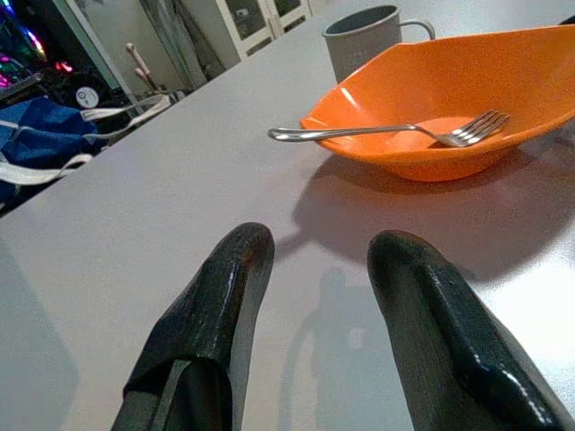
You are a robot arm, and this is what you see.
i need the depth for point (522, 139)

7.6 inches

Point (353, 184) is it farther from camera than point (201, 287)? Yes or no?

yes

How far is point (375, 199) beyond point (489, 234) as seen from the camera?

2.3 inches

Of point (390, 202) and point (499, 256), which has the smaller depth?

point (499, 256)

